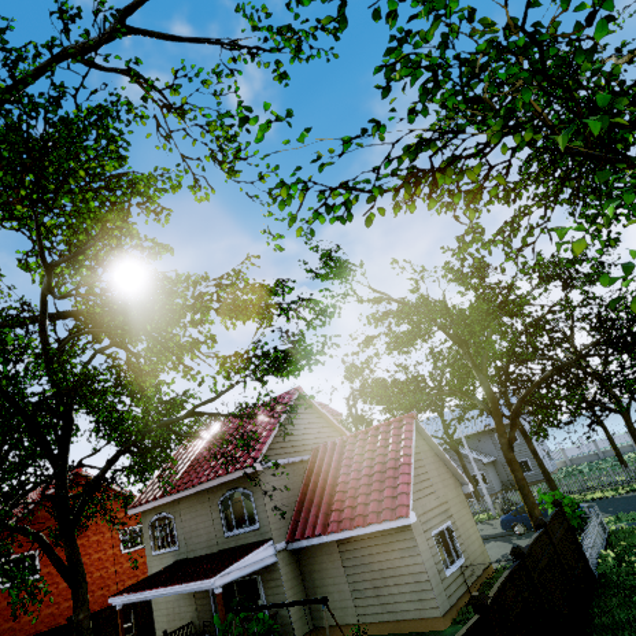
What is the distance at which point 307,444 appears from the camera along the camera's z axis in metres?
20.5

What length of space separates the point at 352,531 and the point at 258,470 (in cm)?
420

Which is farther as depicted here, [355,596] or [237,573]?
[355,596]

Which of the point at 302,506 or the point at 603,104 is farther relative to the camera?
the point at 302,506

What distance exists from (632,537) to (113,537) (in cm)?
2723

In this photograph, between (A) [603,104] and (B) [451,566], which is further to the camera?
(B) [451,566]

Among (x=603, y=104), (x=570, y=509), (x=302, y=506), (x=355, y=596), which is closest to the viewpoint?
(x=603, y=104)

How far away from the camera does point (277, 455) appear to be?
1843 cm

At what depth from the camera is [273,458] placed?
18.1 metres

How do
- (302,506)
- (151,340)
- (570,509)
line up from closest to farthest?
(151,340) → (302,506) → (570,509)

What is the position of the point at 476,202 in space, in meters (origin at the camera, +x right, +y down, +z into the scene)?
(3.13, -2.31, 9.14)

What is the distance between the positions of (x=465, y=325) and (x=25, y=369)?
18129 millimetres

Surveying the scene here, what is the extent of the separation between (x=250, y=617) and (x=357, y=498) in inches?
302

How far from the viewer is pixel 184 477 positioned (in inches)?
772

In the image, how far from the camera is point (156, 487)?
2064cm

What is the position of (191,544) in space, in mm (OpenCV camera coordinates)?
(-5533, 9850, 18469)

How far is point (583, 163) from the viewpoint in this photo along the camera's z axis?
778 centimetres

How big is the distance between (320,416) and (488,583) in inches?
380

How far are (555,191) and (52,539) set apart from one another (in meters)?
29.2

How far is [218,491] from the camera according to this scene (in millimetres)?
18051

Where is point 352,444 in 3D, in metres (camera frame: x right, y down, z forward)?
(1.43, 5.47, 18.99)

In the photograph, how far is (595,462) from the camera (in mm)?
50408

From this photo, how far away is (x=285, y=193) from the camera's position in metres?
4.18
